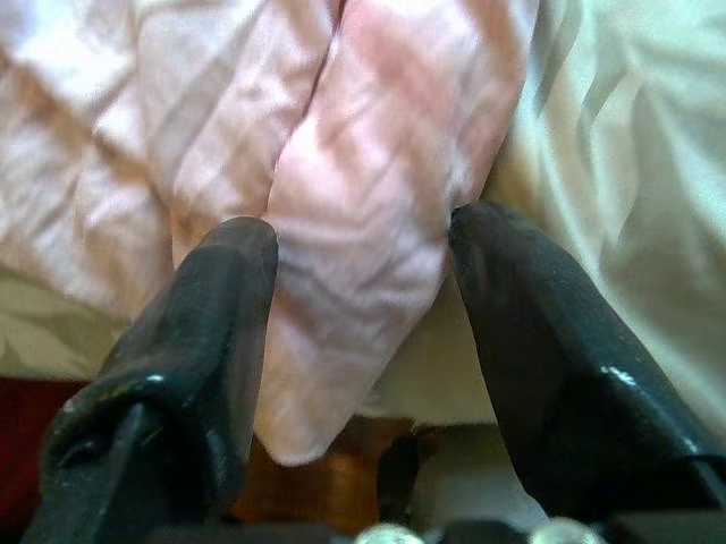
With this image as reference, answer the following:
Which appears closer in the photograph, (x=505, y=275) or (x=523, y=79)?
(x=505, y=275)

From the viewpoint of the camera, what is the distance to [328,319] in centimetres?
10.8

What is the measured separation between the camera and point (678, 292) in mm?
94

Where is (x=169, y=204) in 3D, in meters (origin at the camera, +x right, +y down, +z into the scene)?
(-0.048, -0.016, 0.114)

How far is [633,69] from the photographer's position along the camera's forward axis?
98 mm

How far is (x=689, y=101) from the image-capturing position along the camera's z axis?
95mm

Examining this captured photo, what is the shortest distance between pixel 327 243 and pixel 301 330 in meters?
0.024

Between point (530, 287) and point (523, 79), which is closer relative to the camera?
point (530, 287)

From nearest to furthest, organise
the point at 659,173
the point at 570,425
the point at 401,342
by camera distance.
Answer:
the point at 570,425
the point at 659,173
the point at 401,342

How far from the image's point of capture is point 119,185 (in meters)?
0.118

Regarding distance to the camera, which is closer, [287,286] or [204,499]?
[204,499]

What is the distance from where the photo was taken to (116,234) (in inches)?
4.67

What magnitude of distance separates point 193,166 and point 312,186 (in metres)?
0.032

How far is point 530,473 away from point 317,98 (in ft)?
0.281

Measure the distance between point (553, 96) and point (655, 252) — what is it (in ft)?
0.133

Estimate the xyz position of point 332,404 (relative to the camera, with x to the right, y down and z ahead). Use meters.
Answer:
(-0.007, 0.035, 0.115)

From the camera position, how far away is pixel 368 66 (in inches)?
3.82

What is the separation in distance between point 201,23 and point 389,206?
0.198ft

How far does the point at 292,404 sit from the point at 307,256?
38mm

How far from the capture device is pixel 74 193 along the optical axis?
12.3 cm

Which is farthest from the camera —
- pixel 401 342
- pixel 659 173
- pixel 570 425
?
pixel 401 342

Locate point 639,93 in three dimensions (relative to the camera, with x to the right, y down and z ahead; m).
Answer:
(0.061, -0.038, 0.097)

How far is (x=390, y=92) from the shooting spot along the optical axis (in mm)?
95
